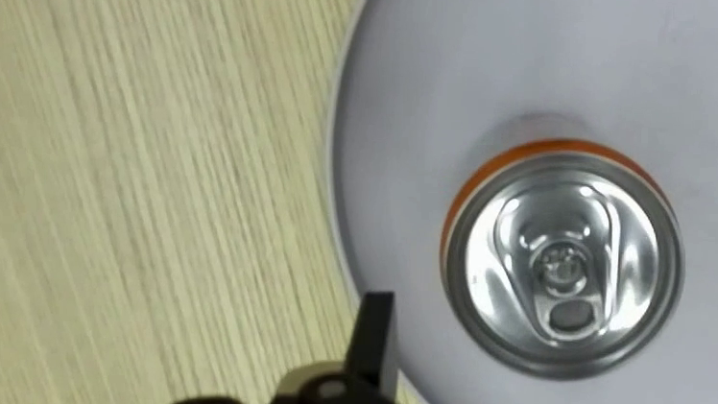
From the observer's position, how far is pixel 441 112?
0.252 m

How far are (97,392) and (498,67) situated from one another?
0.207 metres

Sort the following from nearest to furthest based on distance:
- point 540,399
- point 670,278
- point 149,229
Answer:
point 670,278
point 540,399
point 149,229

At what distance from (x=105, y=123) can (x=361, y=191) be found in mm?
101

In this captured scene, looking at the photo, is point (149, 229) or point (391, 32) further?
point (149, 229)

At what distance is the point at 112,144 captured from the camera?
11.05 inches

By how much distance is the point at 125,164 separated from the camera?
281mm

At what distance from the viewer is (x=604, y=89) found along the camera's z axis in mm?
243

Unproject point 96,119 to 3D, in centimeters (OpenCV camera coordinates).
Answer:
(-9.7, -3.0, 28.0)

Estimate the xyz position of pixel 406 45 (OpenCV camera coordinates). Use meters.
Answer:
(0.017, -0.054, 0.247)

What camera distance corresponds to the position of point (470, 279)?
6.27 inches

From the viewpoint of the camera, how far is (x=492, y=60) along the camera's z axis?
0.810 feet

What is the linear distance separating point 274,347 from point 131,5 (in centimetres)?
13.8

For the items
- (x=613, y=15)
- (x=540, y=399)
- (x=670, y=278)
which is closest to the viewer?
(x=670, y=278)

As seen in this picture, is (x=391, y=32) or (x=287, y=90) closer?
(x=391, y=32)

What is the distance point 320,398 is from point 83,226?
0.205 m

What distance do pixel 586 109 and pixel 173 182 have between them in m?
0.157

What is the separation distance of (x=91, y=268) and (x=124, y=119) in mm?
61

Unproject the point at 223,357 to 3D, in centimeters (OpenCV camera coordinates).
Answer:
(-5.4, 6.3, 28.8)

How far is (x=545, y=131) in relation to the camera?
0.249 meters

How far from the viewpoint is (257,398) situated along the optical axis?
289mm

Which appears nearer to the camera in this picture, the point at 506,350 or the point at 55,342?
the point at 506,350

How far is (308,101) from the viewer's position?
265 millimetres
